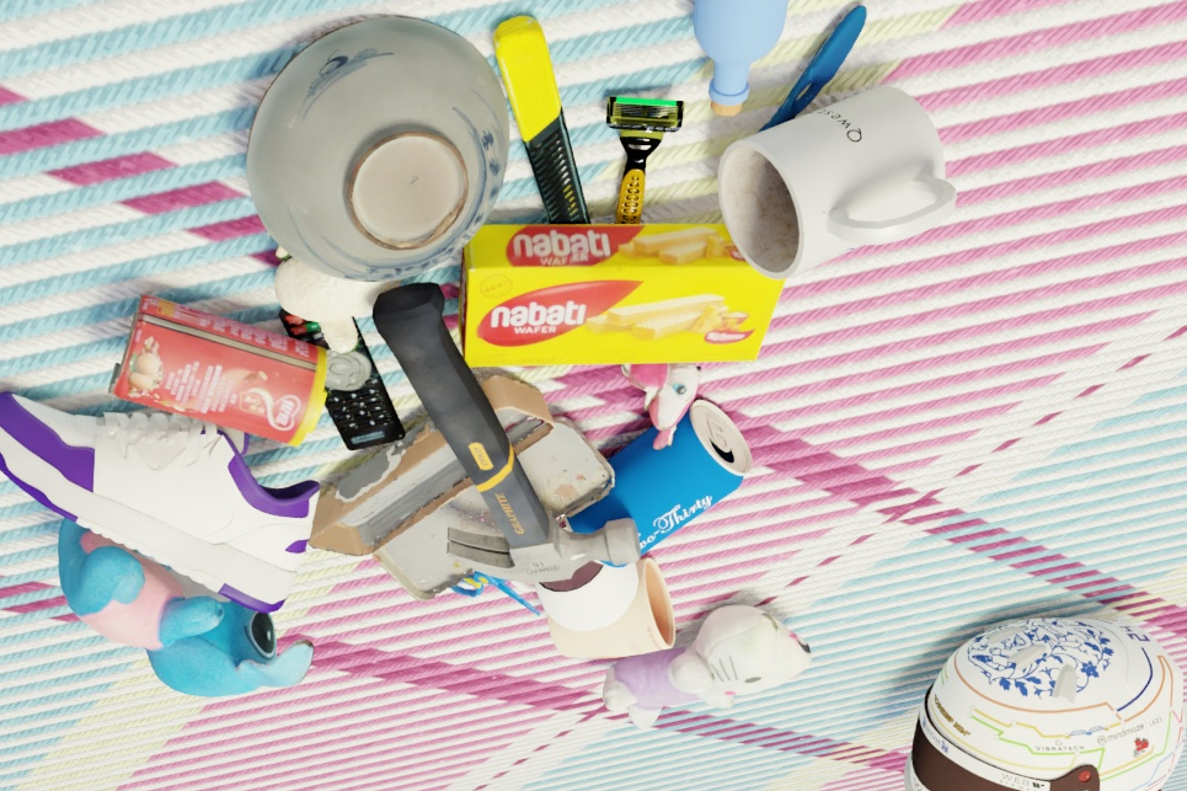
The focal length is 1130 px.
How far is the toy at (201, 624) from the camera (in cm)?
84.6
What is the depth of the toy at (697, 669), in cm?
119.0
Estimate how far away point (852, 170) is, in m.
0.601
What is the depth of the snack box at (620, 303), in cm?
72.2
